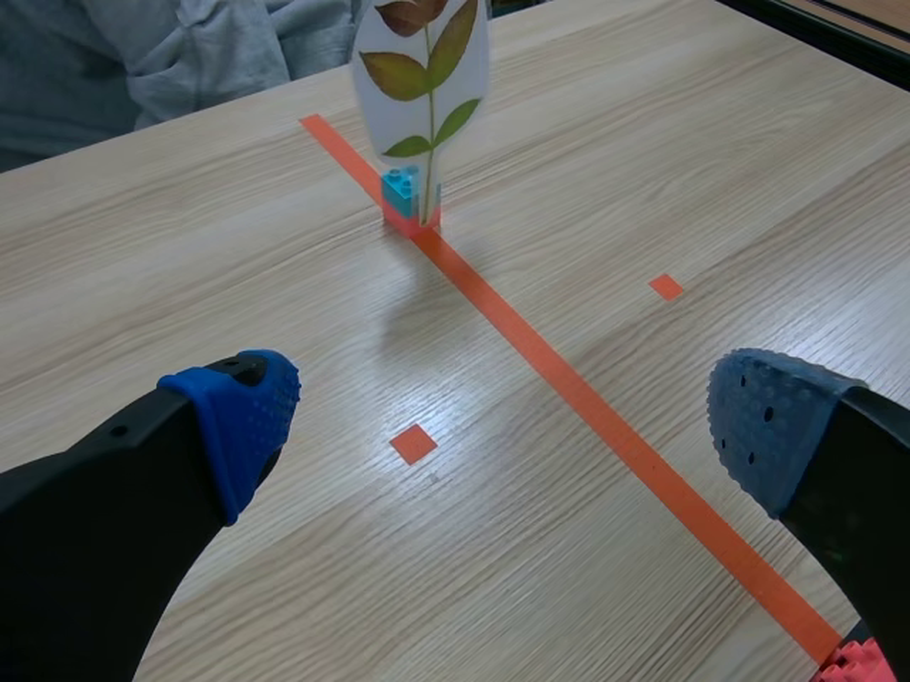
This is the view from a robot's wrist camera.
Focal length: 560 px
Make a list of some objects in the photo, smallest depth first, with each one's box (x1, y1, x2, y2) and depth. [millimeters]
blue toy brick: [708, 350, 863, 519], 94 mm
orange tape strip: [307, 119, 842, 664], 278 mm
paper plant cutout: [353, 0, 489, 223], 313 mm
orange tape square: [391, 425, 437, 465], 321 mm
blue toy brick: [382, 166, 441, 219], 388 mm
orange tape square: [650, 274, 684, 301], 399 mm
red toy brick: [382, 200, 441, 239], 412 mm
orange tape strip: [300, 115, 382, 206], 472 mm

